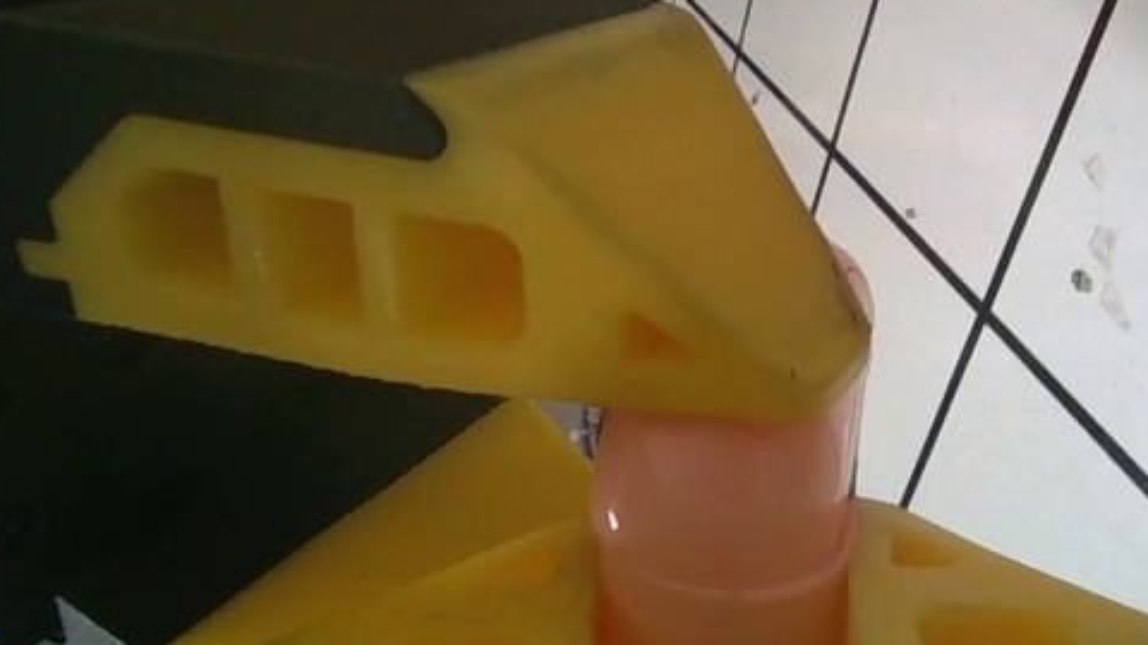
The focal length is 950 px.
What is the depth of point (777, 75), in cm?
37.7
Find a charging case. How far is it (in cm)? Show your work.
Pixel: (732, 567)
Edge pixels: (600, 576), (847, 576)
Apparent size = 847 - 600 = 247 px
Real size ≈ 2.0 cm
Depth = focal length · real size / apparent size = 950 · 2.0 / 247 = 7.7 cm
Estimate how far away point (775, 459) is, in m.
0.073
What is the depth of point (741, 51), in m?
0.411
